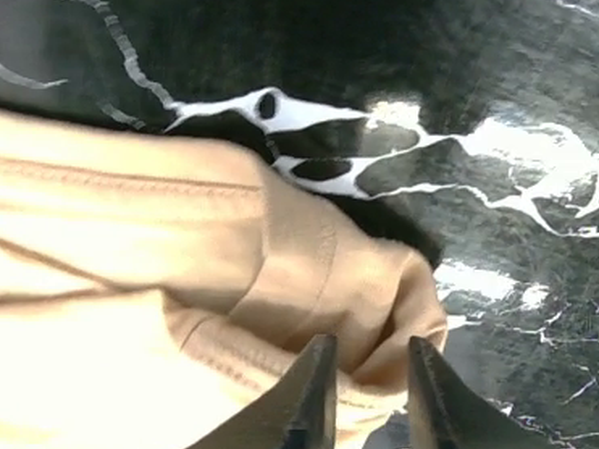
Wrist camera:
* **measured depth of the point at (414, 351):** 14 cm
* **estimated depth of the point at (110, 212):** 16 cm
* **the point at (91, 120) z distance from camera:** 15 cm
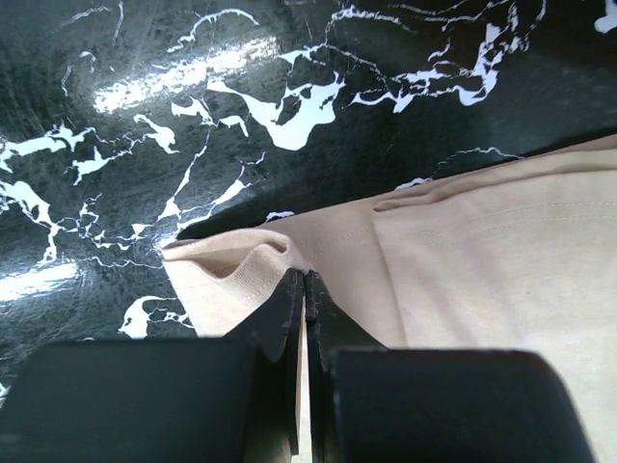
* **measured depth of the point at (336, 235):** 18 cm
* **estimated depth of the point at (587, 196):** 16 cm
* **the point at (147, 207) z distance from camera:** 18 cm
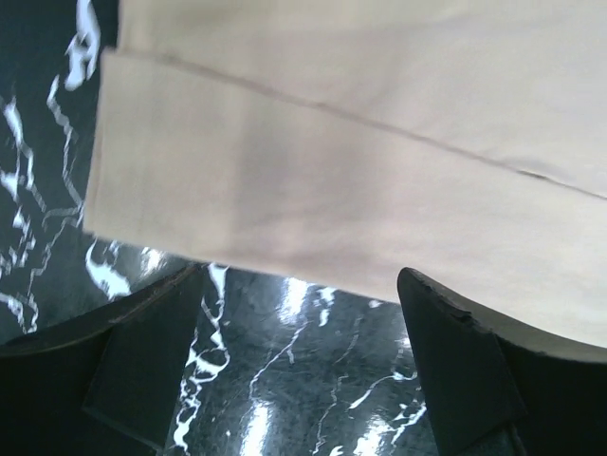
* **measured depth of the point at (289, 294):** 22 cm
* **estimated depth of the point at (286, 182):** 20 cm
* **the point at (244, 245) z distance from camera:** 21 cm
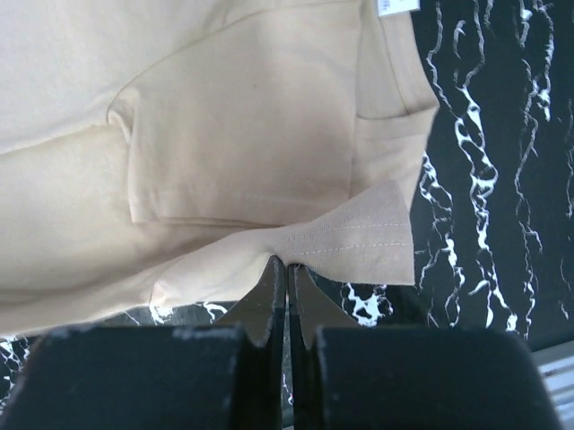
* **measured depth of the point at (248, 138):** 28 cm
* **estimated depth of the point at (326, 185):** 30 cm
* **the point at (289, 189) z distance from camera:** 30 cm
